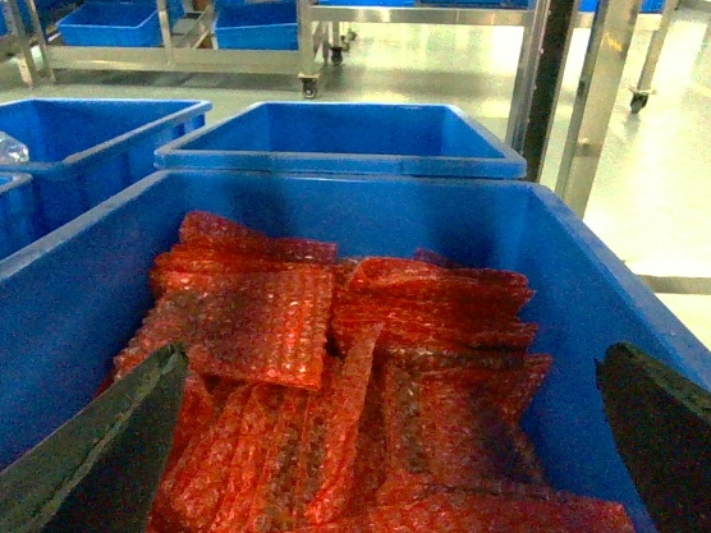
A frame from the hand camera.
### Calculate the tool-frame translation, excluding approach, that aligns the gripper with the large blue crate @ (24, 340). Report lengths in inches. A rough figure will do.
left by 7 in / down by 5 in

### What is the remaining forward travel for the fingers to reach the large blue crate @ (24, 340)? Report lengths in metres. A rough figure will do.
0.14 m

